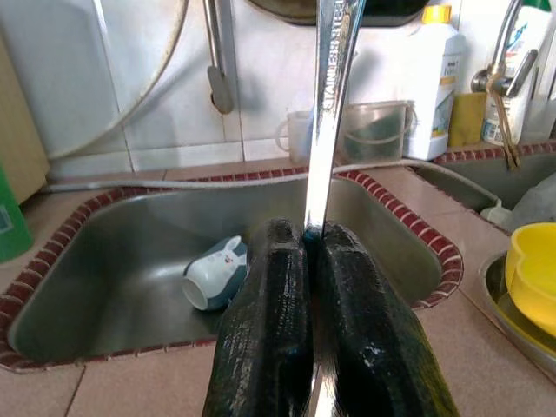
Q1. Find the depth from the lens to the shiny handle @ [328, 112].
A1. 8.8 centimetres

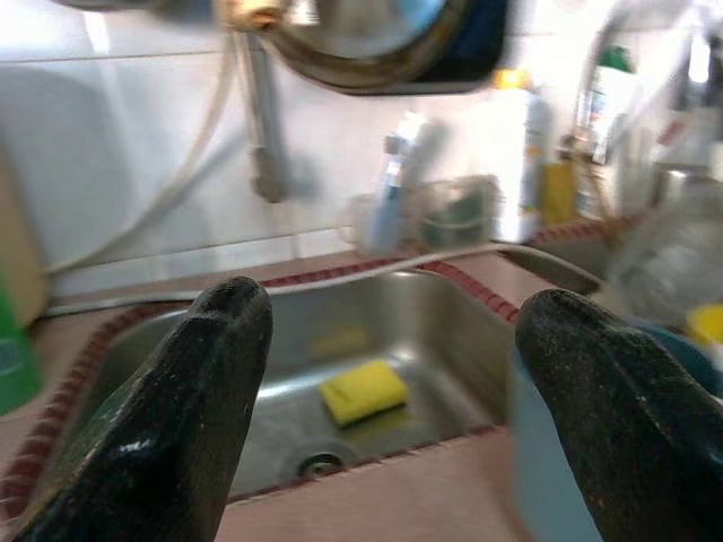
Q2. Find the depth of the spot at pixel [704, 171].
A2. 71.6 centimetres

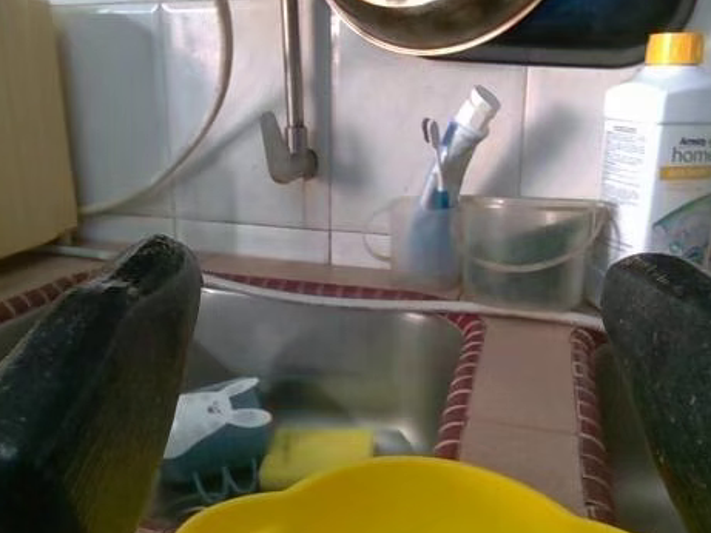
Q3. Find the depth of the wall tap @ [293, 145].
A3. 59.5 centimetres

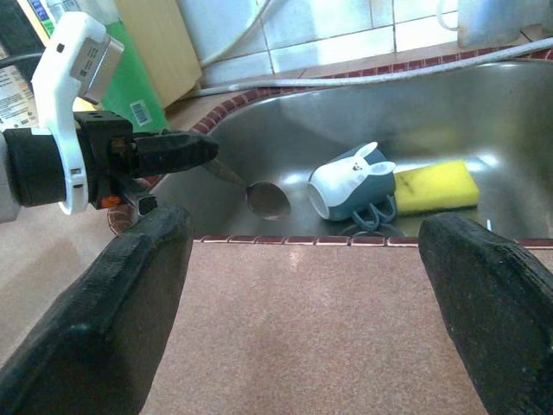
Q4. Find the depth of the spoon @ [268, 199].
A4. 35.3 centimetres

